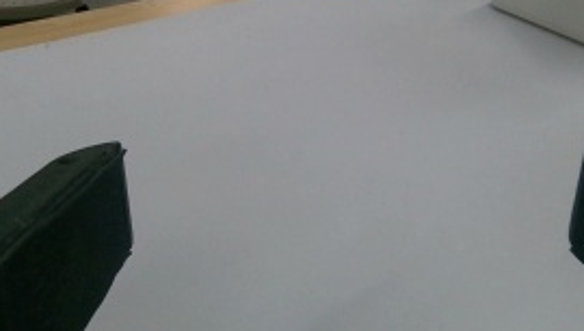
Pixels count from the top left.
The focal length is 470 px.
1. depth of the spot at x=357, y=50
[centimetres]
37.1 centimetres
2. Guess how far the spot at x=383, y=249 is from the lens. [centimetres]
22.1 centimetres
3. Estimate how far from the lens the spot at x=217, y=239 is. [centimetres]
22.3 centimetres
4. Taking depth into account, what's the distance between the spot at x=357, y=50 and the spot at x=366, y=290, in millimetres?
222 millimetres
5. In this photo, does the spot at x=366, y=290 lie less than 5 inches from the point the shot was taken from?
no
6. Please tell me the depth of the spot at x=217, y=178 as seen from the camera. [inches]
10.0 inches
